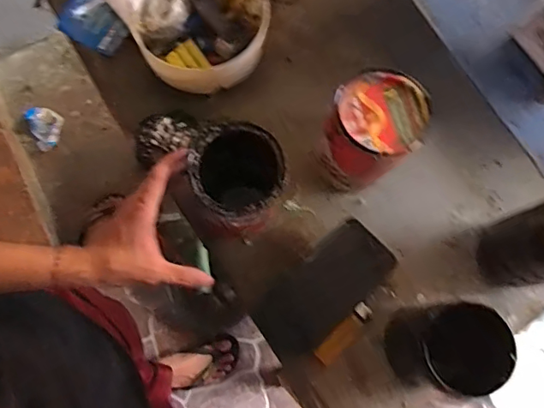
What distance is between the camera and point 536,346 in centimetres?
120.9

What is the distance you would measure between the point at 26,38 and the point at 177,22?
1.162 meters

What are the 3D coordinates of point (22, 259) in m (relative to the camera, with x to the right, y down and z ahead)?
(-0.229, 0.051, 0.446)

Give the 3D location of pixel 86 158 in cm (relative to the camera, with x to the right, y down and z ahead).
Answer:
(-57.8, -14.2, 152.0)

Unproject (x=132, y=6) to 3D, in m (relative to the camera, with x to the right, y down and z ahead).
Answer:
(-0.173, -0.244, 0.600)

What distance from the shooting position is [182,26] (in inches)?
24.86

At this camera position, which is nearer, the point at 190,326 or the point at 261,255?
the point at 261,255

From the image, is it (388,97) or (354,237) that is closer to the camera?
(388,97)

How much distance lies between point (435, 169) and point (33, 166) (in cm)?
123.9

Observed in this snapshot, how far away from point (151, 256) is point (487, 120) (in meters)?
0.484

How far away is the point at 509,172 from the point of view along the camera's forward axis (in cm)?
67.5

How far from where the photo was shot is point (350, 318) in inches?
24.02

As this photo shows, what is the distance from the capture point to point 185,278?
49.9 centimetres

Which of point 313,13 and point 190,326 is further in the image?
point 190,326

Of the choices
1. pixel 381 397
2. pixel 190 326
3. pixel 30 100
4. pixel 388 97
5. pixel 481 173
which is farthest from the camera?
pixel 30 100

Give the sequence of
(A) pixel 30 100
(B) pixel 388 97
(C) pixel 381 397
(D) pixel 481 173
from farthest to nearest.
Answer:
(A) pixel 30 100, (D) pixel 481 173, (C) pixel 381 397, (B) pixel 388 97

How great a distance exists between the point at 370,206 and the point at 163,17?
353mm

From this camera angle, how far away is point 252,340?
1.392 metres

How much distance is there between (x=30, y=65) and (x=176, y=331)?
0.985 m

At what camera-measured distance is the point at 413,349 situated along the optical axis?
0.587 meters

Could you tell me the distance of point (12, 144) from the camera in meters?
1.408

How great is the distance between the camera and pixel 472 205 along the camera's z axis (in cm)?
66.2

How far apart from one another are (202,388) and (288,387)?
0.226 meters
